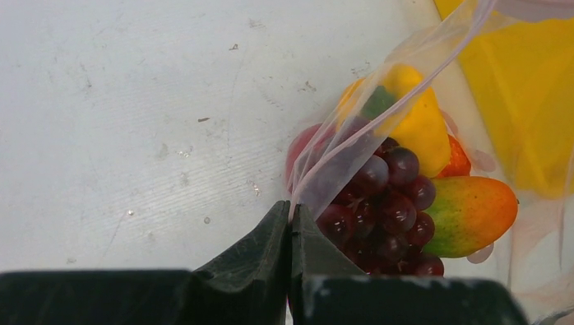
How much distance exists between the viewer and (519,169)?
43.4 cm

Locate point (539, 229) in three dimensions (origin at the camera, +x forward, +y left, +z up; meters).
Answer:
(0.447, -0.334, -0.088)

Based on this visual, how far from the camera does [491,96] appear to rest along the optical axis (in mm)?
415

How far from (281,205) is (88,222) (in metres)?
0.306

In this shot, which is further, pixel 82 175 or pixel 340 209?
pixel 82 175

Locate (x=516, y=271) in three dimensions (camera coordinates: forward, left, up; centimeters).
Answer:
(43.4, -29.4, -14.0)

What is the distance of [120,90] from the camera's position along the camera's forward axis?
391 millimetres

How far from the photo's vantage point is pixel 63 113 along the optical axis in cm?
38.0

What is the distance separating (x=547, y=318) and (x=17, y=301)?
553 millimetres

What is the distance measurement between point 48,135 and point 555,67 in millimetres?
631

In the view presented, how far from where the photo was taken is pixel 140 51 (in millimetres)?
401

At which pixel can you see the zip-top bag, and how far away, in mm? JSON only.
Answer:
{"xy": [567, 239], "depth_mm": 451}

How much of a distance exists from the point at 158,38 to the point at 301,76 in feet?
0.543

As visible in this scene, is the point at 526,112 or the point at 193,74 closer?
the point at 193,74

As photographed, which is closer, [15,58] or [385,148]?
[385,148]

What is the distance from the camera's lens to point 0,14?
38.9cm

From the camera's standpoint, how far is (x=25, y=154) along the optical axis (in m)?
0.370

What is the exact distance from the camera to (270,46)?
0.420 meters
